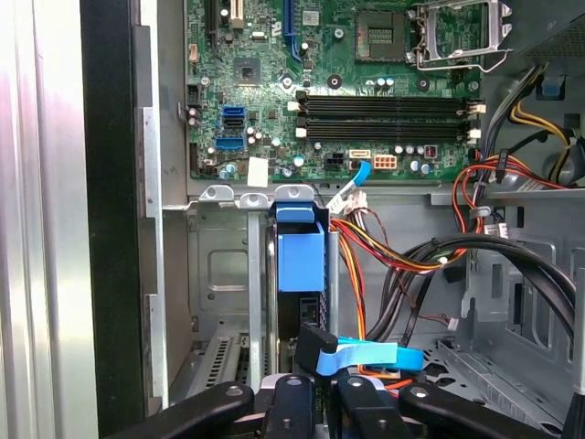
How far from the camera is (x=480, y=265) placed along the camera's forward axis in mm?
275

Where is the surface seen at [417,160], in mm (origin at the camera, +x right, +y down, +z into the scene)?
(107, -54, 309)

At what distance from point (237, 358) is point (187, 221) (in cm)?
12.3

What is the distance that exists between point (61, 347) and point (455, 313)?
36.0cm

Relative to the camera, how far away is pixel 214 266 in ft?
1.053

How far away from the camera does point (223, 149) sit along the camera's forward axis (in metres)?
0.298

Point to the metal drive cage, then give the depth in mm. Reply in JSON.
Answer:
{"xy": [220, 264], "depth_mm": 321}

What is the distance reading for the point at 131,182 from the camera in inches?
5.65

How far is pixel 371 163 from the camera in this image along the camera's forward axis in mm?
304

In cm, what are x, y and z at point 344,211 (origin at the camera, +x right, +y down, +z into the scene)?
(4.4, -1.0, 31.0)

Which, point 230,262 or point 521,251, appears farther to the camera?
point 230,262

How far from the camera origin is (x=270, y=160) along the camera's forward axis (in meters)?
0.302

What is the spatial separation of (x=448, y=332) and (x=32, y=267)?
1.249 feet

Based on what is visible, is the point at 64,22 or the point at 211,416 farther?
the point at 64,22

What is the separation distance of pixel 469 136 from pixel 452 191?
5.1 cm

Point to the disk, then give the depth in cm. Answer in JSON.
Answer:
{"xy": [300, 261], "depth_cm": 16.6}

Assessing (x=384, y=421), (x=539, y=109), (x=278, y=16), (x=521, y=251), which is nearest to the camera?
(x=384, y=421)

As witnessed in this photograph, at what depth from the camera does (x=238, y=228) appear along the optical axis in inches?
12.59

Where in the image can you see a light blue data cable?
[365,356]

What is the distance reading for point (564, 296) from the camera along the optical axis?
0.207 meters
